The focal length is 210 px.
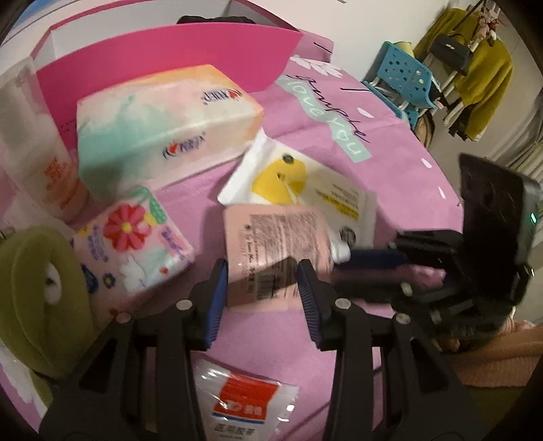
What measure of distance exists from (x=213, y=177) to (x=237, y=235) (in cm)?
5.5

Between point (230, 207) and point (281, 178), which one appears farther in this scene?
point (281, 178)

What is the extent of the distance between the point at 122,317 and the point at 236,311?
0.235 ft

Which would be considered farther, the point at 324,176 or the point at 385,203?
the point at 385,203

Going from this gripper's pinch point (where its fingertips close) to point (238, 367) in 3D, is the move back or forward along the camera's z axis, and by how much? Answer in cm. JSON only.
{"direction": "back", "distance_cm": 2.9}

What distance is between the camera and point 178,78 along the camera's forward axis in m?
0.121

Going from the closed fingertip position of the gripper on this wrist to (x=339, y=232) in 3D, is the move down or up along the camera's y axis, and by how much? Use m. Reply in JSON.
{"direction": "up", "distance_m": 0.019}

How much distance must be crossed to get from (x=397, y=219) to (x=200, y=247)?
206mm

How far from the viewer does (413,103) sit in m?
0.553

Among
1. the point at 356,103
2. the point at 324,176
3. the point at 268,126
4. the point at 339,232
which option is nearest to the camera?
the point at 339,232

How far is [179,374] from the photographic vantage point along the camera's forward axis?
0.043 meters

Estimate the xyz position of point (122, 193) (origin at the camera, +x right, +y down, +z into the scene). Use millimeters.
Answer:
(-87, -11, 108)

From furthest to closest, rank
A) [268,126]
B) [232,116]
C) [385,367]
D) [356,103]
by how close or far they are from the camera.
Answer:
[356,103] > [268,126] > [232,116] > [385,367]

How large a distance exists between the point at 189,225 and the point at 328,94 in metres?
0.291

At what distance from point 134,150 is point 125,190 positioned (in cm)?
3.1

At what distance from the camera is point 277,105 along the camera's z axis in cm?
22.6

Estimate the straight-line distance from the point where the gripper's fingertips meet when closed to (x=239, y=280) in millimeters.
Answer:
22

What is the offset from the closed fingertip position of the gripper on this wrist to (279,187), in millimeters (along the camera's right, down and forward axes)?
(12, -54, 28)

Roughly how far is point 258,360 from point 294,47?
296 millimetres

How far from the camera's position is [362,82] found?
0.669m

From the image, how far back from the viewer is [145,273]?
9.0 centimetres

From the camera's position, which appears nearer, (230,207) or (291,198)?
(230,207)

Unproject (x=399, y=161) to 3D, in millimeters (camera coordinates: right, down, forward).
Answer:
(209, -78, 265)

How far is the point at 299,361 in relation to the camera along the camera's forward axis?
11.3 cm

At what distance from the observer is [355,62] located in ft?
1.774

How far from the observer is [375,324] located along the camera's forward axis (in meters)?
0.066

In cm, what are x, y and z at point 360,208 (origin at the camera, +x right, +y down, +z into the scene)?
(8.8, -0.4, 17.4)
